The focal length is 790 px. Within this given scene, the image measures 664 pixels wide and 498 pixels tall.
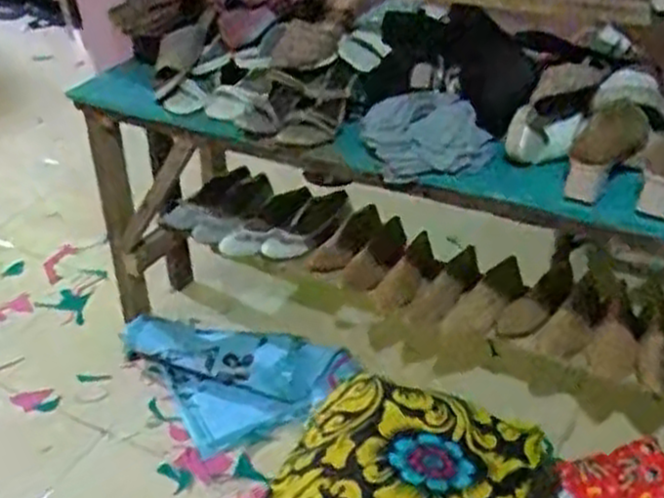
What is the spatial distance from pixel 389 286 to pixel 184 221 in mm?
463

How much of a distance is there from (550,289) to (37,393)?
1064 millimetres

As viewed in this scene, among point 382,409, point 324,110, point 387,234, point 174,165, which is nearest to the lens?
point 382,409

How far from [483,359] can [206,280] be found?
0.65m

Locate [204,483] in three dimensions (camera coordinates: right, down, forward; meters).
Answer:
(-0.238, 0.438, 1.447)

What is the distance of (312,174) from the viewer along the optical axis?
1.41m

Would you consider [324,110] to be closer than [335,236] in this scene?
Yes

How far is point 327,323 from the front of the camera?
68.17 inches

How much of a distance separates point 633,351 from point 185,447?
0.85 metres

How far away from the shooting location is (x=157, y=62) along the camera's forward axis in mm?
1386

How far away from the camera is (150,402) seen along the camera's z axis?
5.258ft

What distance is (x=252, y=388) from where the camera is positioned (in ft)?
5.28

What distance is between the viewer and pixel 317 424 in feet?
3.02

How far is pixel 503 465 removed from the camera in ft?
2.82

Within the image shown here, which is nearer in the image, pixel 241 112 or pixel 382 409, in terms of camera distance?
pixel 382 409

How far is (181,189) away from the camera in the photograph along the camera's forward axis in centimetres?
166.5

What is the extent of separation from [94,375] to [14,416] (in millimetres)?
176

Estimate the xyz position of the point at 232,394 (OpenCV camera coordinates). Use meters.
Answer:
(-0.204, 0.298, 1.604)

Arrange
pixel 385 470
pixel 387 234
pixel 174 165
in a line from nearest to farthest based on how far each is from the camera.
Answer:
pixel 385 470 < pixel 174 165 < pixel 387 234

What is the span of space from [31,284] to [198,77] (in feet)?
2.78

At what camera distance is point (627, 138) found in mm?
1068

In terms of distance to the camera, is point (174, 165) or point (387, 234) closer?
point (174, 165)

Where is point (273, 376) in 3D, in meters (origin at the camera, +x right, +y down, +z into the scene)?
(-0.122, 0.267, 1.633)
